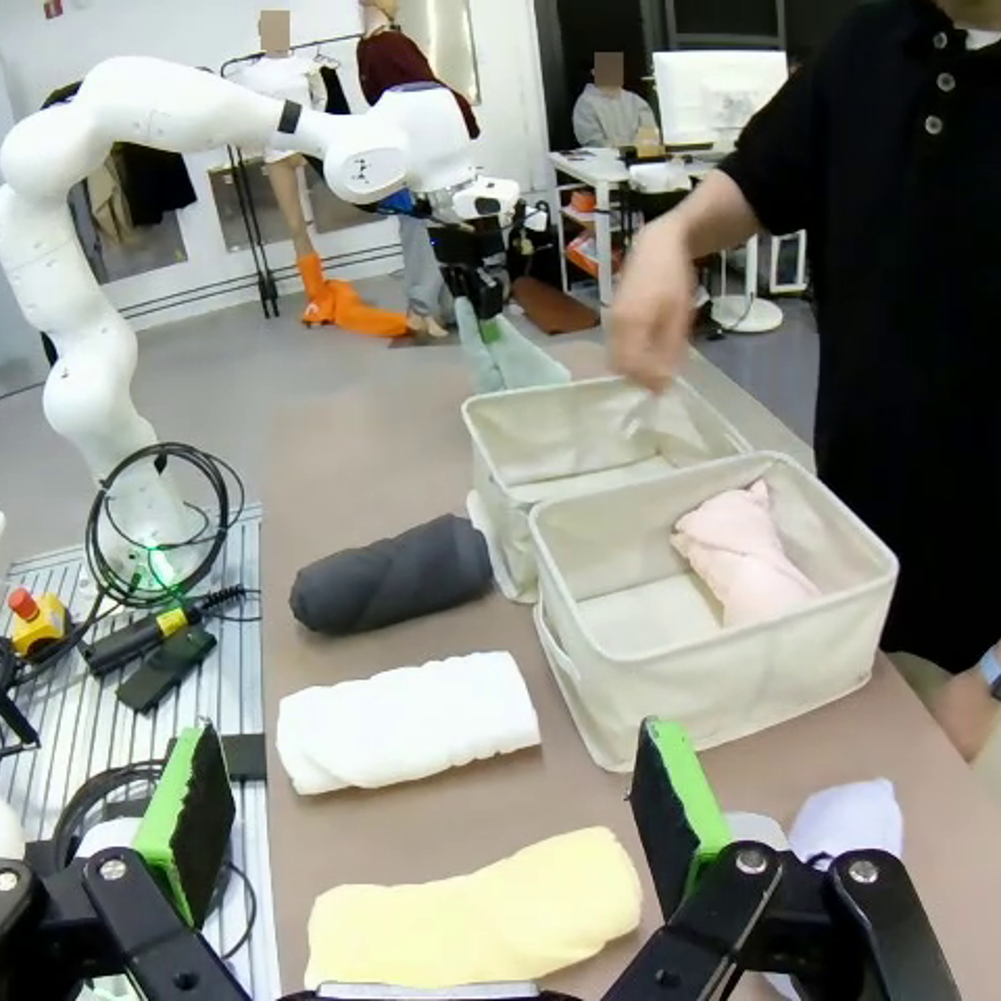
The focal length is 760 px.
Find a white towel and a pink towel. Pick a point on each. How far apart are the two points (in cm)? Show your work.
White towel: pixel (403, 724), depth: about 60.3 cm
Pink towel: pixel (726, 536), depth: about 69.9 cm
Difference in the image plane: about 34.3 cm
Depth difference = 69.9 - 60.3 = 9.6 cm
Distance = sqrt(difference in the image plane^2 + depth difference^2) = sqrt(34.3^2 + 9.6^2) = 35.6 cm
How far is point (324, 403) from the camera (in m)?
1.237
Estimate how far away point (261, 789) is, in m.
0.803
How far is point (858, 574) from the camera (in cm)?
61.4
